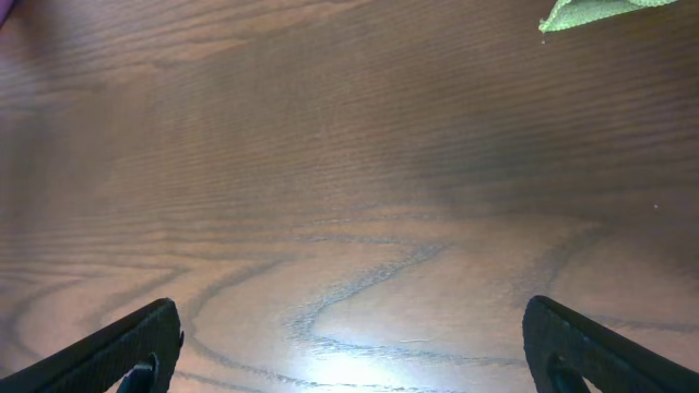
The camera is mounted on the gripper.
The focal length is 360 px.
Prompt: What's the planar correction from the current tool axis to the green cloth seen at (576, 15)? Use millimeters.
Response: 131 millimeters to the right; 81 millimeters up

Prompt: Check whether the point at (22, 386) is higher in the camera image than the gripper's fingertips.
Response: no

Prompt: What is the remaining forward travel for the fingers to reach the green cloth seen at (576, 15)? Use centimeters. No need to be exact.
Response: 16 centimeters

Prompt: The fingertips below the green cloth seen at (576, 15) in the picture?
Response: yes

